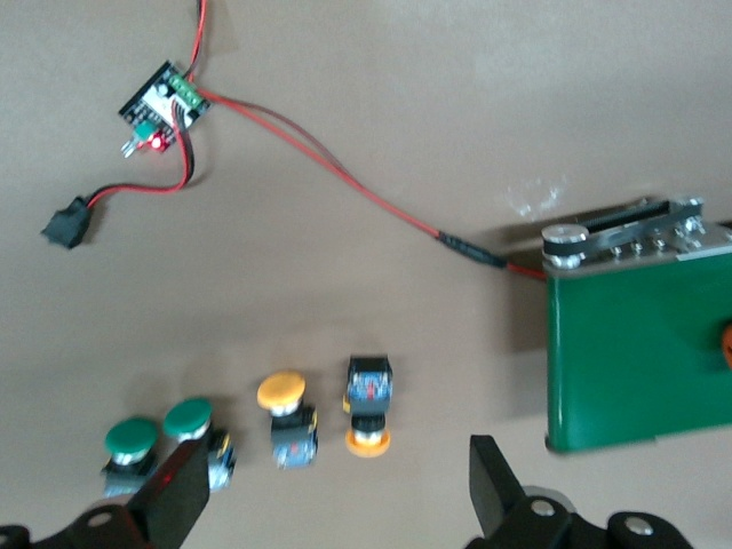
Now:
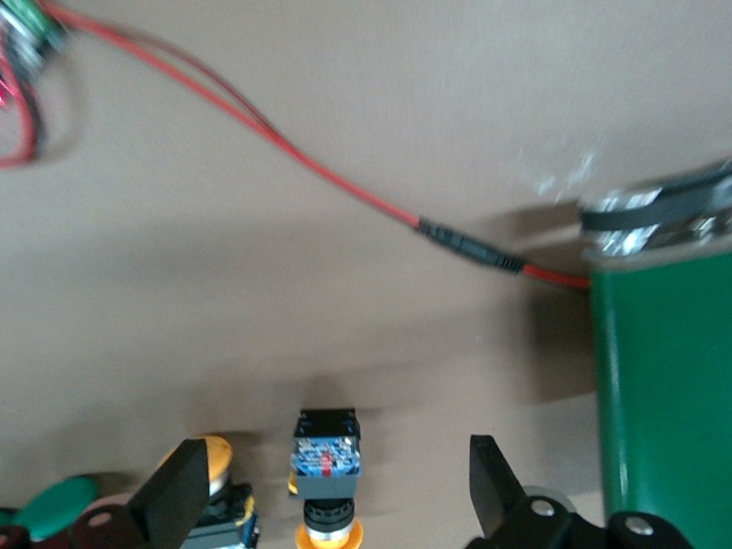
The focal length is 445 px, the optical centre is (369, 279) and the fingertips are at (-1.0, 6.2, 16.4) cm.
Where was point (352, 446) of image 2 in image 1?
[387, 380]
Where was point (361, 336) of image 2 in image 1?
[395, 307]
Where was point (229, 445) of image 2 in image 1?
[303, 378]
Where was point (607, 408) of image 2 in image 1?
[553, 366]
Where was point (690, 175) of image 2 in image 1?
[619, 210]
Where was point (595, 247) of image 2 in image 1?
[550, 262]
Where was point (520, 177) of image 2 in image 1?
[509, 205]
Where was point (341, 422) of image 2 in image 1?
[380, 364]
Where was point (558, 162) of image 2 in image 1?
[534, 196]
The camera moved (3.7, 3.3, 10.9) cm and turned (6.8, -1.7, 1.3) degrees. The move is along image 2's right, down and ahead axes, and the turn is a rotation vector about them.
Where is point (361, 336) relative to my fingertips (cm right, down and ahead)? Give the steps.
In image 1: (395, 307)
Lens distortion: small
Corrected for the turn = (395, 307) rotated by (-6.8, 1.7, -1.3) degrees = (410, 360)
Parallax in x = 410 - 361 = 49 px
Pixels from centre = 410 - 369 = 41 px
Depth = (focal length * move right - pixels from centre * move ahead) / parallax = (445 * 3.7 - 41 * 10.9) / 49 = (1646.5 - 446.9) / 49 = 1199.6 / 49 = 24.5 cm
Right of the camera = (x - centre x) * depth / focal length = (361 - 369) * 24.5 / 445 = -0.4 cm
Down from the camera = (y - centre y) * depth / focal length = (336 - 279) * 24.5 / 445 = 3.1 cm
From the fingertips = (right, down, depth) - fingertips = (-0.4, 3.1, 24.5) - (-1.0, 6.2, 16.4) = (0.6, -3.1, 8.1) cm
If I closed now, would that point be between the fingertips? no
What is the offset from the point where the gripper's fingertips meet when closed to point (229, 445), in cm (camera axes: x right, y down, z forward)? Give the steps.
In image 1: (303, 378)
Lens distortion: small
Corrected for the turn = (303, 378) rotated by (-6.8, 1.7, -1.3) degrees = (317, 436)
Parallax in x = 317 - 229 = 88 px
Pixels from centre = 317 - 369 = -52 px
Depth = (focal length * move right - pixels from centre * move ahead) / parallax = (445 * 3.7 - (-52) * 10.9) / 88 = (1646.5 - (-566.8)) / 88 = 2213.3 / 88 = 25.2 cm
Right of the camera = (x - centre x) * depth / focal length = (229 - 369) * 25.2 / 445 = -7.9 cm
Down from the camera = (y - centre y) * depth / focal length = (445 - 279) * 25.2 / 445 = 9.4 cm
From the fingertips = (right, down, depth) - fingertips = (-7.9, 9.4, 25.2) - (-1.0, 6.2, 16.4) = (-6.9, 3.2, 8.8) cm
If I closed now, would that point be between the fingertips? no
